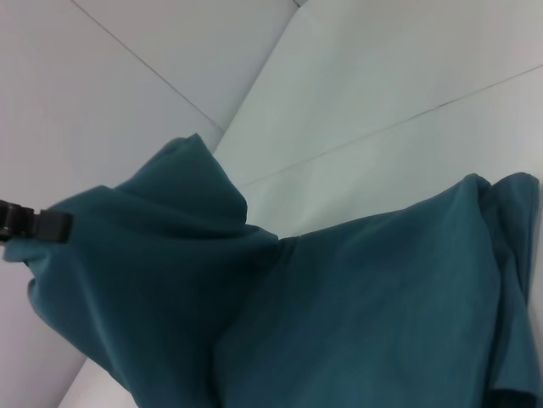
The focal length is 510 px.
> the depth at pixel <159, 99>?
102.3cm
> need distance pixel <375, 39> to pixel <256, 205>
29.3cm
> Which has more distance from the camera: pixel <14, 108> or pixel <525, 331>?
pixel <14, 108>
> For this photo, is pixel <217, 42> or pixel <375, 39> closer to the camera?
pixel <375, 39>
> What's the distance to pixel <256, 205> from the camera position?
69.8cm
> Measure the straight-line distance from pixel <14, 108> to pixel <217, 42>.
44.0cm
